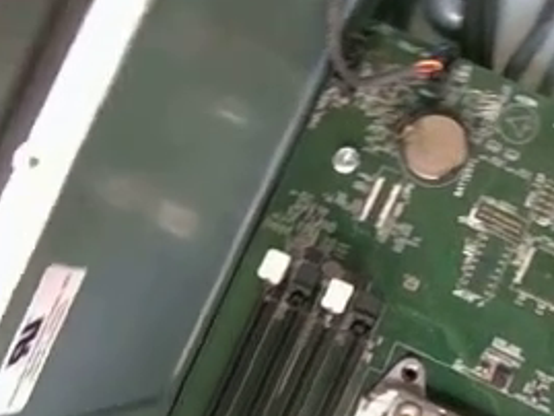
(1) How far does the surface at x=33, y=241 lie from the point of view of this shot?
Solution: 11.5cm from the camera.
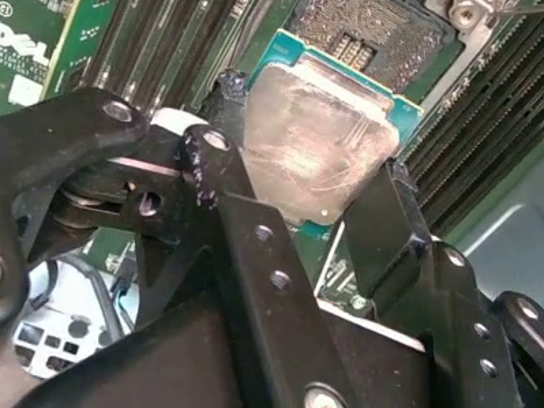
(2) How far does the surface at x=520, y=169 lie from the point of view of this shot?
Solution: 21.6cm from the camera.
